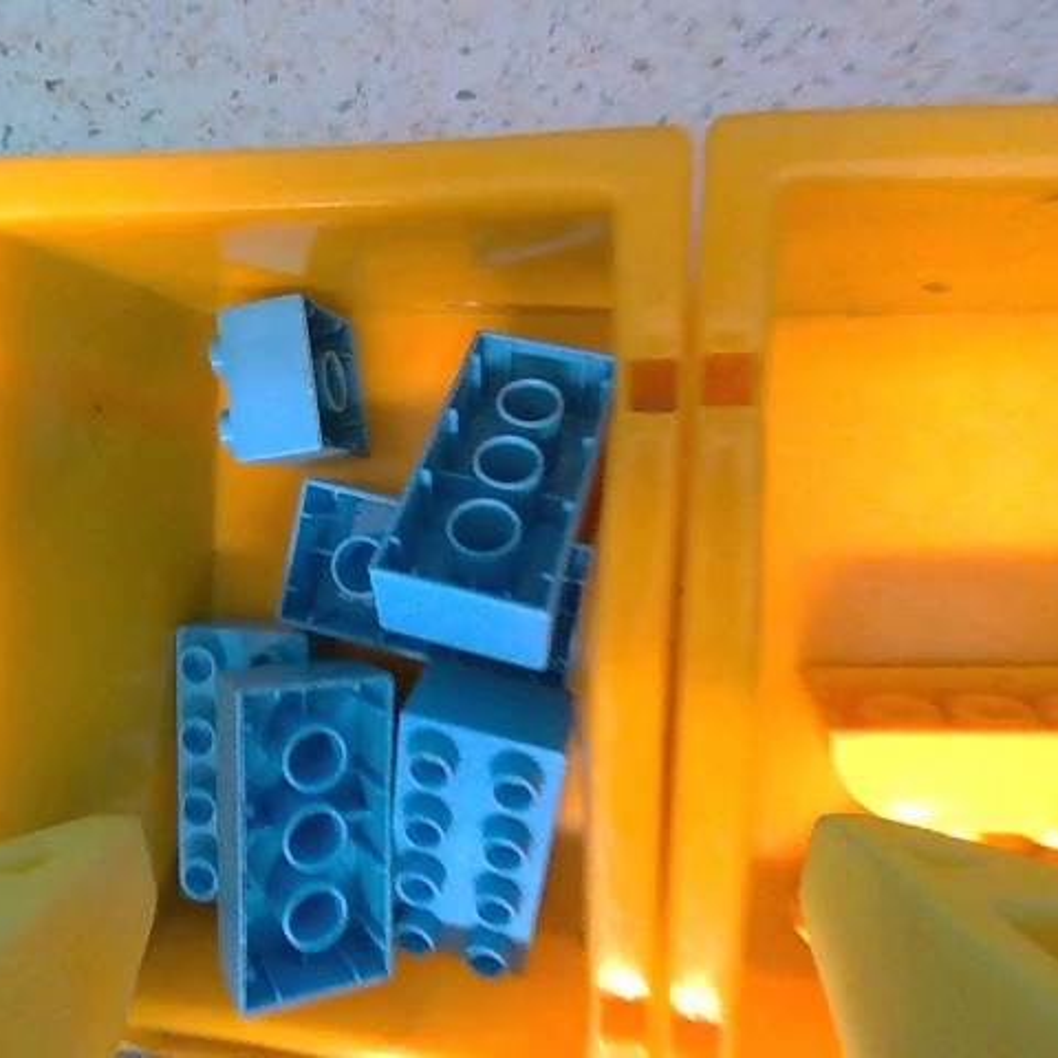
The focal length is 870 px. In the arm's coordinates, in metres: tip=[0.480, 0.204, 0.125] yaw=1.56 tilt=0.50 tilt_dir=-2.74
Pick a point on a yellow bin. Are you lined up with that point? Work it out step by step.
Yellow bin: pixel (98, 523)
Spot straight below the gripper: (554, 719)
Gap right in the image ~ -0.087 m
Gap up in the image ~ 0.038 m
Image right, in the arm's axes = (cos(yaw), sin(yaw)) = (cos(1.56), sin(1.56)) = (0.011, 1.000)
Image up, in the arm's axes = (-sin(yaw), cos(yaw)) = (-1.000, 0.011)
Move = gap right * image right + gap up * image up = -0.087 * (0.011, 1.000) + 0.038 * (-1.000, 0.011) = (-0.039, -0.087) m
New position = tip + move = (0.480, 0.204) + (-0.039, -0.087) = (0.441, 0.117) m
Length of the move = sqrt((-0.039)**2 + (-0.087)**2) = 0.095 m
Lined up (within 0.02 m)? 0.095 >= 0.02, so no
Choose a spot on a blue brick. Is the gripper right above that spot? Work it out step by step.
Blue brick: pixel (309, 728)
Spot straight below the gripper: (554, 719)
Gap right in the image ~ -0.046 m
Gap up in the image ~ -0.002 m
Image right, in the arm's axes = (cos(yaw), sin(yaw)) = (cos(1.56), sin(1.56)) = (0.011, 1.000)
Image up, in the arm's axes = (-sin(yaw), cos(yaw)) = (-1.000, 0.011)
Move = gap right * image right + gap up * image up = -0.046 * (0.011, 1.000) + (-0.002) * (-1.000, 0.011) = (0.001, -0.046) m
New position = tip + move = (0.480, 0.204) + (0.001, -0.046) = (0.481, 0.158) m
Length of the move = sqrt(0.001**2 + (-0.046)**2) = 0.046 m
Lined up (within 0.02 m)? 0.046 >= 0.02, so no
